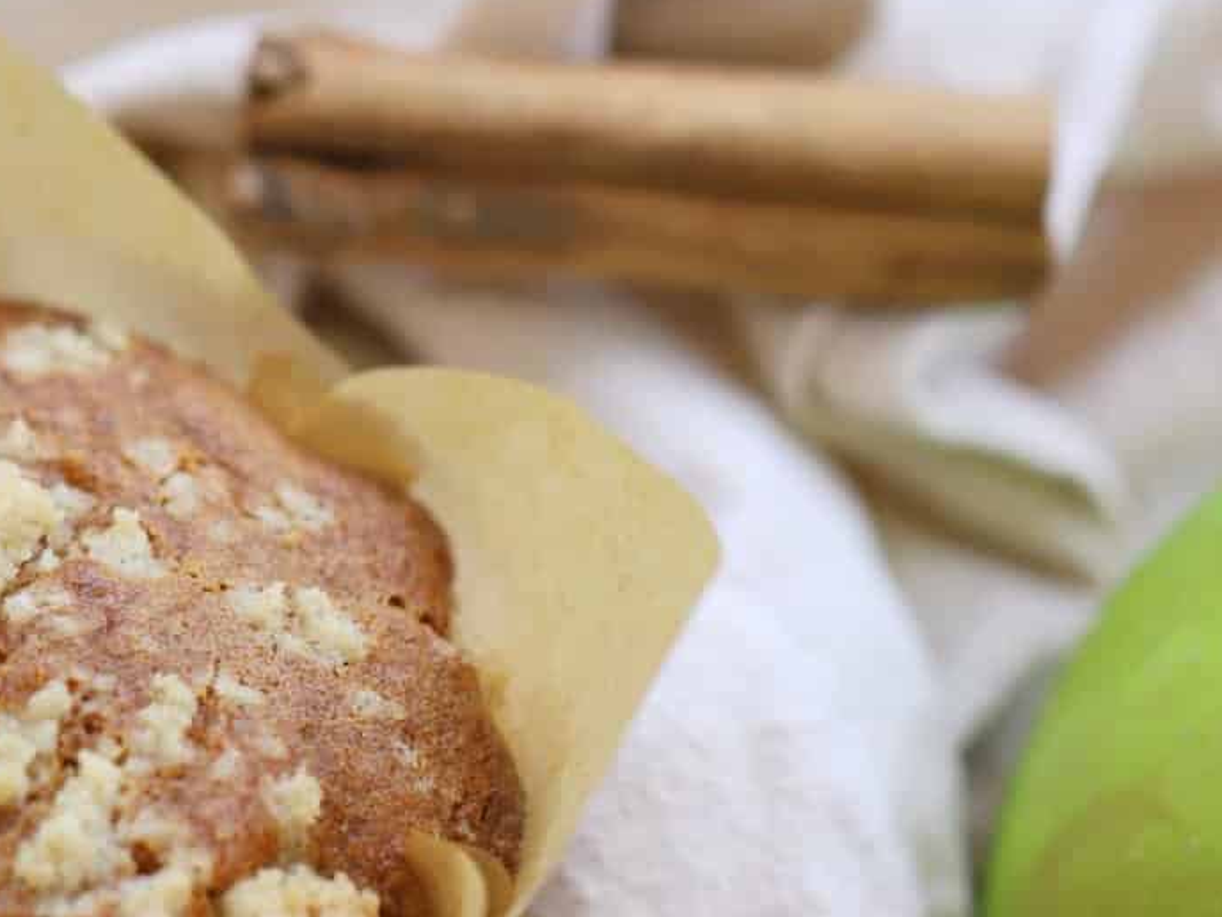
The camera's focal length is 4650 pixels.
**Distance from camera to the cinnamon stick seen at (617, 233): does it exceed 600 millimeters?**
no

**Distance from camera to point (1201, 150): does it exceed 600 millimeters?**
no

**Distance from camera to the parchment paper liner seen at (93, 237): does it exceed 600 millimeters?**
no

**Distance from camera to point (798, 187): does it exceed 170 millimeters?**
yes

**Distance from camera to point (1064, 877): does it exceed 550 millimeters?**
no

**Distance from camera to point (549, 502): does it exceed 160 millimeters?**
yes

